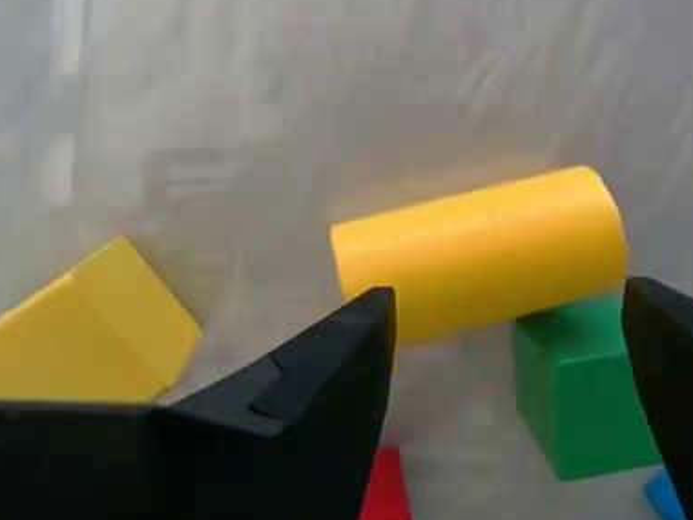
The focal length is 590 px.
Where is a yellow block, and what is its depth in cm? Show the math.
Location: (487, 254)
Opposite edges: (344, 292), (621, 222)
Size in the image = sqrt((621 - 344)^2 + (292 - 222)^2) = 286 px
Actual size ≈ 6.0 cm
Distance from the camera = focal length * actual size / size in the image = 590 * 6.0 / 286 = 12.4 cm
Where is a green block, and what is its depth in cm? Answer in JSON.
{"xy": [580, 407], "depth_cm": 13.1}
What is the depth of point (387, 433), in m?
0.157
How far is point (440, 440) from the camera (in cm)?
16.0
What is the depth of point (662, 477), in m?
0.172
